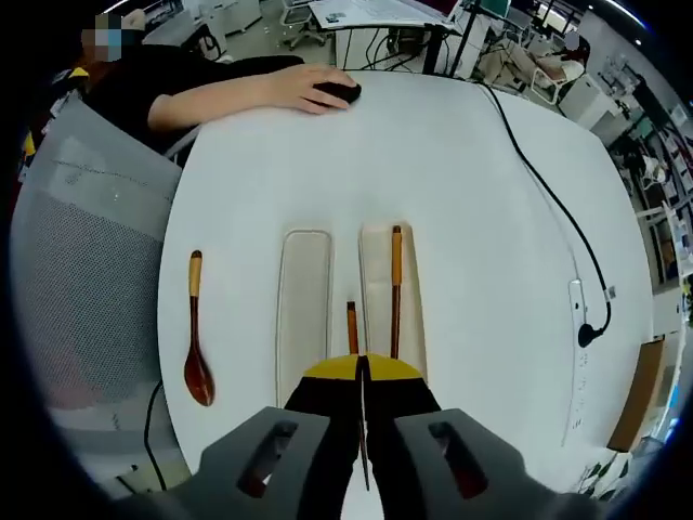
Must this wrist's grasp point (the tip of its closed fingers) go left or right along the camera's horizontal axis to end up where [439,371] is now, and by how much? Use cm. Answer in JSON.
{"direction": "right", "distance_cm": 7.0}

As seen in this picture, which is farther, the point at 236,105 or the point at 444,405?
the point at 236,105

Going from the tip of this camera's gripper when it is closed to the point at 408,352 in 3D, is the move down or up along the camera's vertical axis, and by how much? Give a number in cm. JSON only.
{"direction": "down", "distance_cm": 3.9}

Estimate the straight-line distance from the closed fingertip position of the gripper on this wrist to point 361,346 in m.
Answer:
0.084

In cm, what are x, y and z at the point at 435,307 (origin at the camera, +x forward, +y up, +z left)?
(21.8, -5.5, -7.9)

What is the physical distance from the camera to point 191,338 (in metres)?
0.193

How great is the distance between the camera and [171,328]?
199mm

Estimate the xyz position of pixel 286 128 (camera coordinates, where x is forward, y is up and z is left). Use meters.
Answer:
(0.290, 0.183, 0.105)

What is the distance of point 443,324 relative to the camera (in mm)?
213

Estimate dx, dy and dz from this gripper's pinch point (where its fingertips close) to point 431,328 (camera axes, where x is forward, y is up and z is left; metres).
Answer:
(0.084, -0.020, -0.062)

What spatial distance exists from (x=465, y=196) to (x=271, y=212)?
0.235 metres

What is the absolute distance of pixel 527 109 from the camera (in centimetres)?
35.3

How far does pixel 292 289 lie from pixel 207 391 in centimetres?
15.8

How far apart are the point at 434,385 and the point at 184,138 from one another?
1.798 feet

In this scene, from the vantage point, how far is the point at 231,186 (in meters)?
0.258

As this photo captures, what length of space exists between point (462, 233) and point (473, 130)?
200mm

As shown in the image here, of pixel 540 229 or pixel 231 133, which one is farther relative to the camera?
pixel 231 133

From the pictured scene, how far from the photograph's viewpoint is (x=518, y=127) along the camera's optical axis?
1.052 ft

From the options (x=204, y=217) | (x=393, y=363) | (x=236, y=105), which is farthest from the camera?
(x=236, y=105)

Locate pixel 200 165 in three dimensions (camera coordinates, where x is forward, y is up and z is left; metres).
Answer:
(0.272, 0.134, 0.241)

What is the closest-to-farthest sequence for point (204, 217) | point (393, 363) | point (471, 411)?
point (393, 363) → point (471, 411) → point (204, 217)

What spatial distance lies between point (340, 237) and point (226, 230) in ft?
0.452

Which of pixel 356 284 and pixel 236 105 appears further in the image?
pixel 236 105

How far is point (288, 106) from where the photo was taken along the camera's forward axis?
296 mm

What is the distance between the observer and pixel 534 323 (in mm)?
211

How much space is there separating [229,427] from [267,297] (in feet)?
0.547

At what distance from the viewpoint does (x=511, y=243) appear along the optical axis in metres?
0.242
